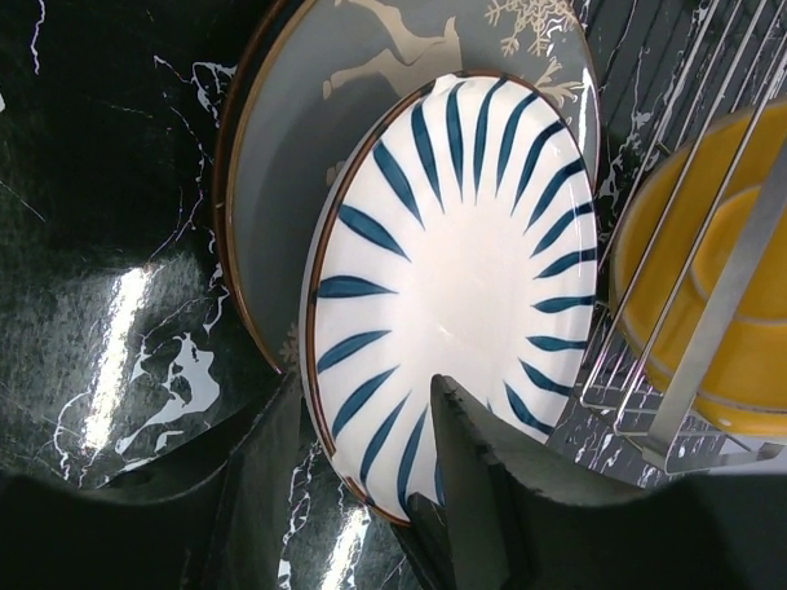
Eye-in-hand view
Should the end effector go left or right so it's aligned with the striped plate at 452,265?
Right, as far as I can tell.
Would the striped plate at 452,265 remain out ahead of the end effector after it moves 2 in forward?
Yes
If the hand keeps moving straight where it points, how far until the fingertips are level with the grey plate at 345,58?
Approx. 0.107 m.
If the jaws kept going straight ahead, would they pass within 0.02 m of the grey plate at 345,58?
No
